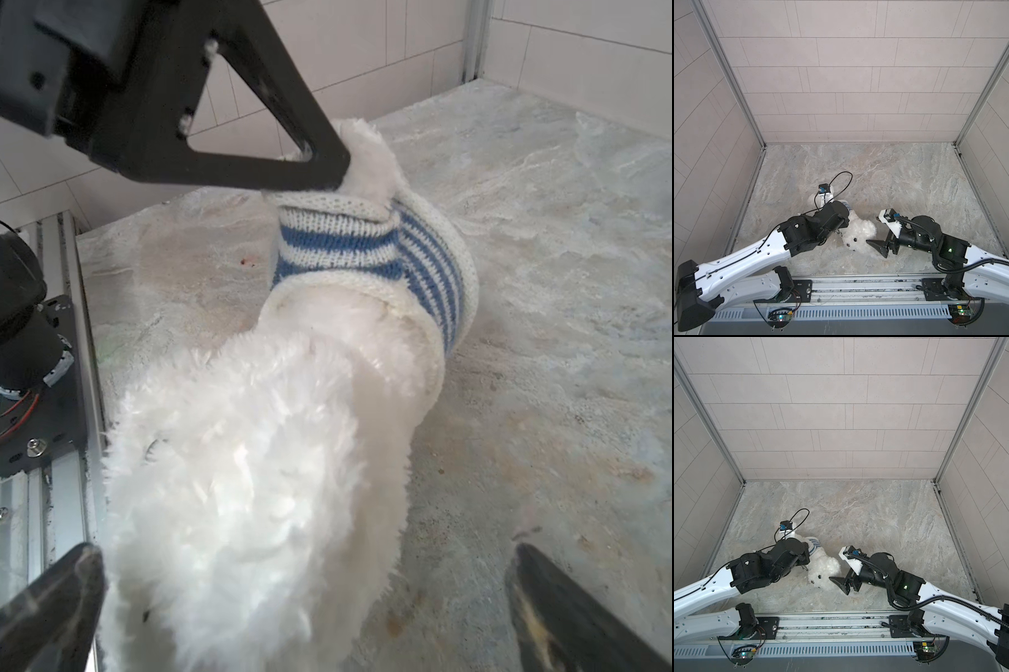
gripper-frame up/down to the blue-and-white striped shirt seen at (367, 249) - up 4.2 centimeters
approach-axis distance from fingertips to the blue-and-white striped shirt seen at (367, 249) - 9.7 centimeters
